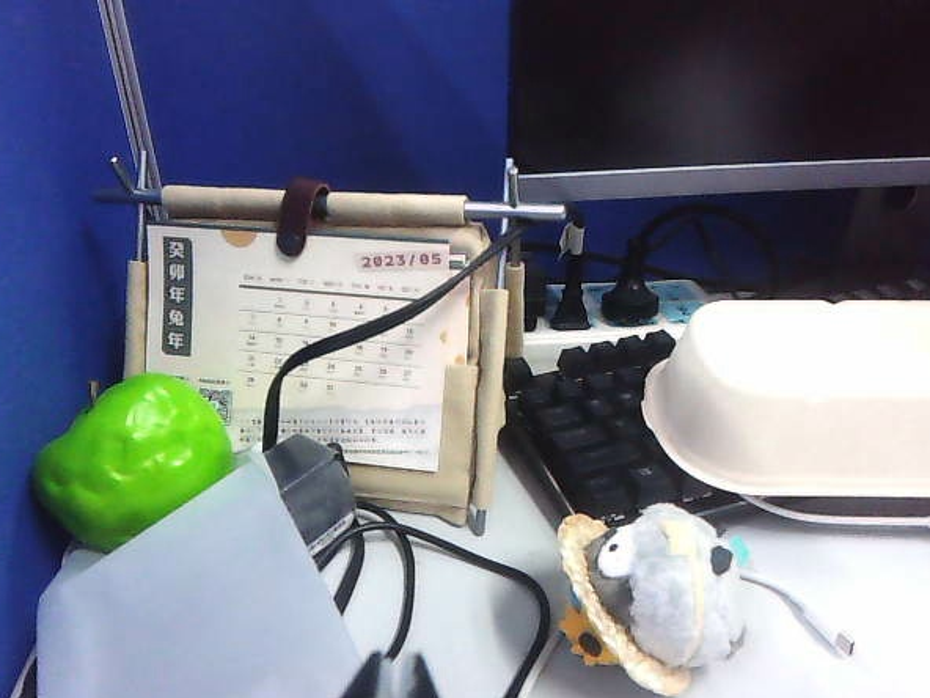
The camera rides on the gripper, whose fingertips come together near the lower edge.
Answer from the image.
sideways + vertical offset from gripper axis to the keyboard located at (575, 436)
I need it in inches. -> right: 2.5 in / down: 4.8 in
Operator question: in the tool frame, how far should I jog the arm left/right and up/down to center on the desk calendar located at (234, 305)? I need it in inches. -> left: 4.4 in / down: 2.5 in
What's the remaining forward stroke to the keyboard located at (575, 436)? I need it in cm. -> about 24.1 cm
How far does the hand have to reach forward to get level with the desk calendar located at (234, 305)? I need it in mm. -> about 270 mm
